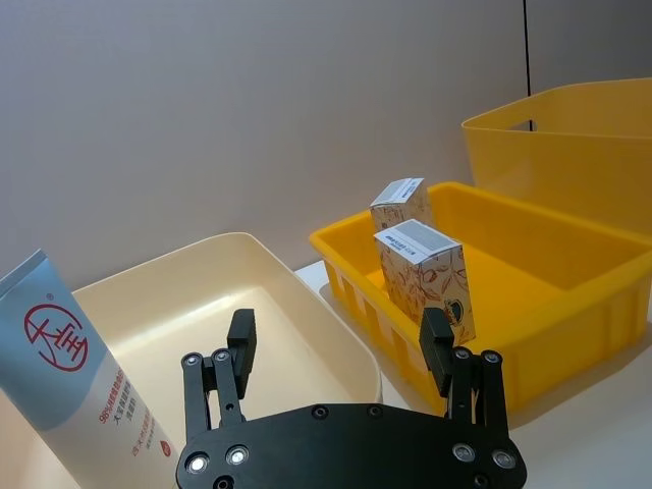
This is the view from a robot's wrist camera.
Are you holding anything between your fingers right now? No, there is nothing held between my fingers.
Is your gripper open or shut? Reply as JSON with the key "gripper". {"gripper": "open"}
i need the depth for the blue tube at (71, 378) 194 mm
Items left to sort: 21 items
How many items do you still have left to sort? I have 21 items left to sort.
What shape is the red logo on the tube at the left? The red logo is round.
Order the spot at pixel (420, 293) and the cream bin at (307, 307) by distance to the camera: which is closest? the spot at pixel (420, 293)
